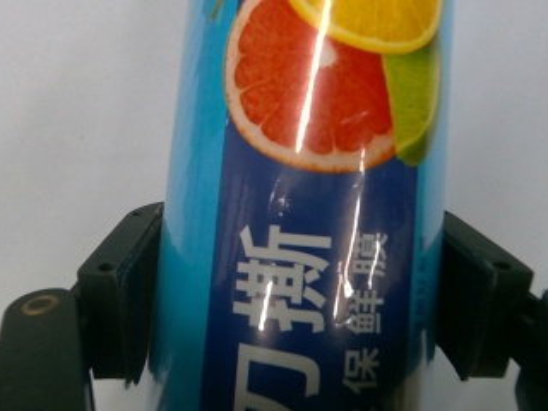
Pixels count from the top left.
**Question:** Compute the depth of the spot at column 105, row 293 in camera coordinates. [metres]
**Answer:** 0.063 metres.

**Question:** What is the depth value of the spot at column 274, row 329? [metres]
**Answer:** 0.052 metres.

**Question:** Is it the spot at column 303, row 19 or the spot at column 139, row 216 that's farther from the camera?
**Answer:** The spot at column 139, row 216.

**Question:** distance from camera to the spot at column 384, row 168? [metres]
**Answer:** 0.052 metres.

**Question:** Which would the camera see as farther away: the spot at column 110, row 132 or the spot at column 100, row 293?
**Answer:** The spot at column 110, row 132.

